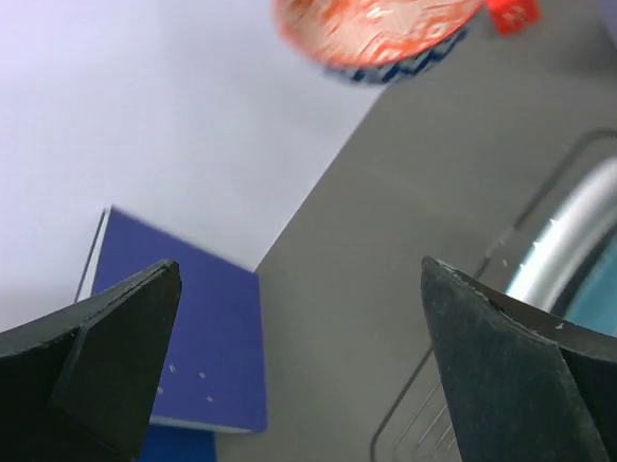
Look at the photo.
* **fingers to the small bowl located at (376, 21) forward along the tool axis:** 0.16 m
* **the small bowl located at (376, 21) left-right relation to gripper:** Right
